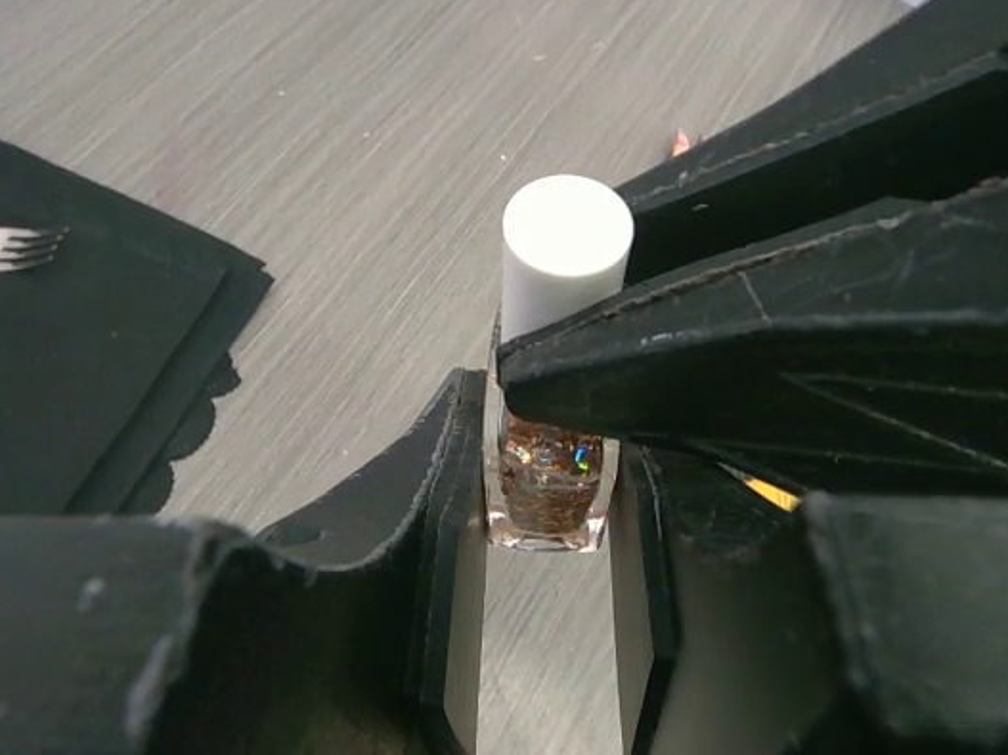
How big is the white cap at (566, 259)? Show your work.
Real span ≈ 1.7 cm
Endpoints: (564, 316), (569, 177)
Span in the image = √((569 - 564)² + (316 - 177)²) = 139 px
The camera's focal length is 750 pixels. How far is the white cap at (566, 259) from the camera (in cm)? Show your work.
Depth = focal length × real span / span in the image = 750 × 1.7 / 139 = 9.2 cm
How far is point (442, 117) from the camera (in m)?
0.51
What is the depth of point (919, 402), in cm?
6.9
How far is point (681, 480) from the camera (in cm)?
9.1
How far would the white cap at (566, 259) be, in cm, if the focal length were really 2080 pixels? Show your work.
Depth = focal length × real span / span in the image = 2080 × 1.7 / 139 = 25.4 cm
